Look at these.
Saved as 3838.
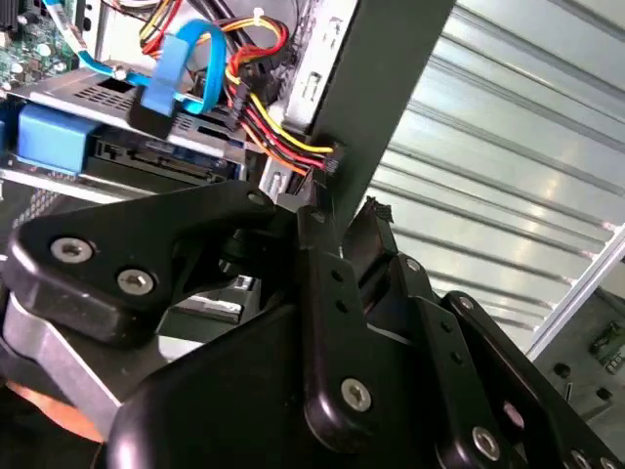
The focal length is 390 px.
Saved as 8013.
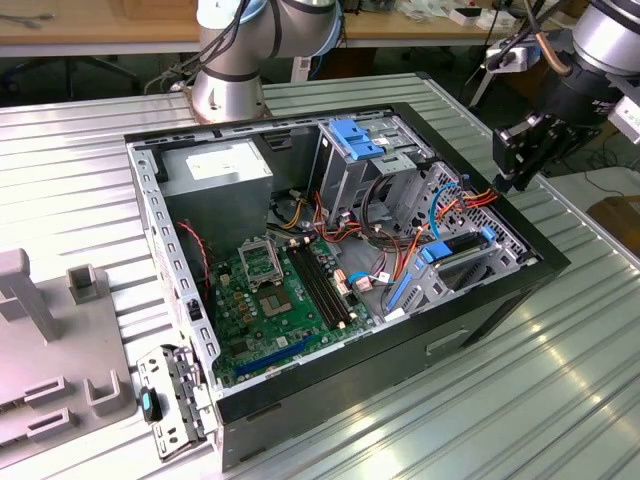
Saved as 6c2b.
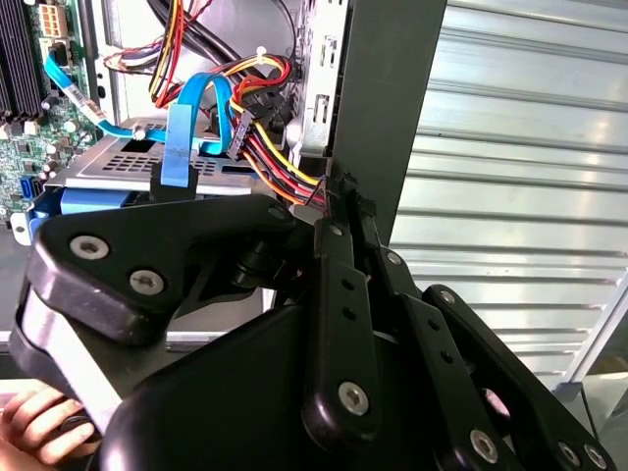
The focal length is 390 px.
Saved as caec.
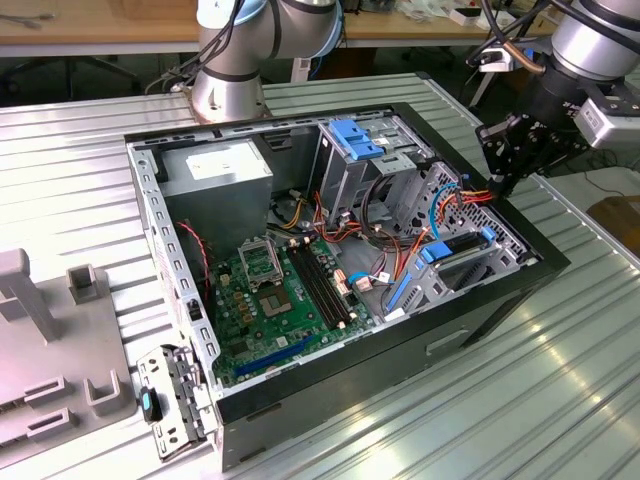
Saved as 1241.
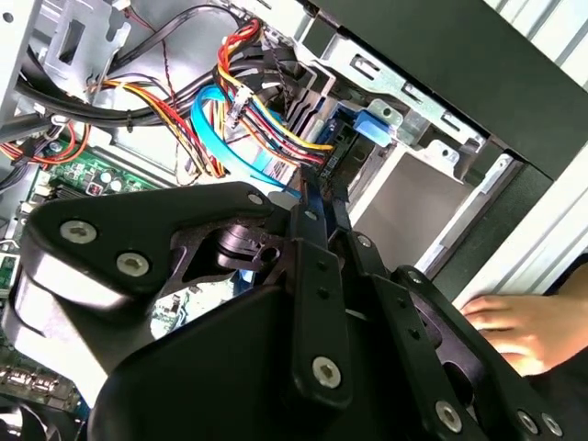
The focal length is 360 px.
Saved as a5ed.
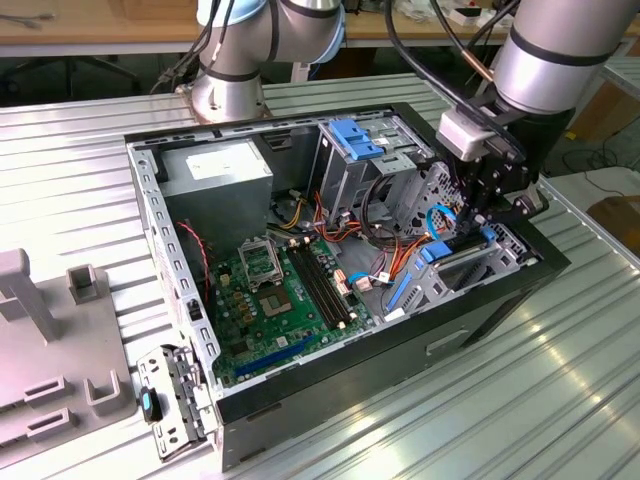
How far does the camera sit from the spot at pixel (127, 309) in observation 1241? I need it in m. 0.067 meters.
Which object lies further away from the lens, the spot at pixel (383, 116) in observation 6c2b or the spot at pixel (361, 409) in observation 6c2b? The spot at pixel (383, 116) in observation 6c2b.
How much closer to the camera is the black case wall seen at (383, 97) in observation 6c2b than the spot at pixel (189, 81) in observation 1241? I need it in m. 0.130 meters.
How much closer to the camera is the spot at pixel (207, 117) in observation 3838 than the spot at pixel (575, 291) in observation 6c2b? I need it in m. 0.241 meters.
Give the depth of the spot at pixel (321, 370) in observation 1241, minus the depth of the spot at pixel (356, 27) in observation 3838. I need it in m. -0.090 meters.
